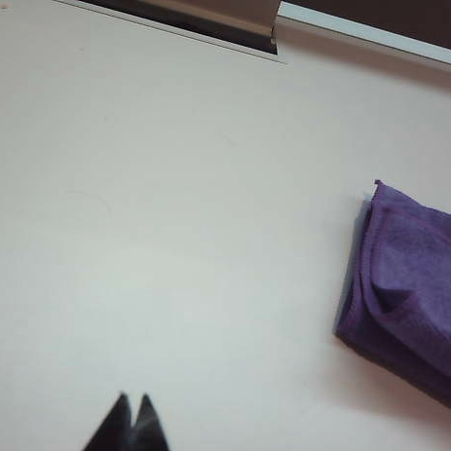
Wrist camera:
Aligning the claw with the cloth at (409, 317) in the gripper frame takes 4.7 inches right and 2.2 inches down.
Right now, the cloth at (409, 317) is 6.5 inches from the gripper tips.
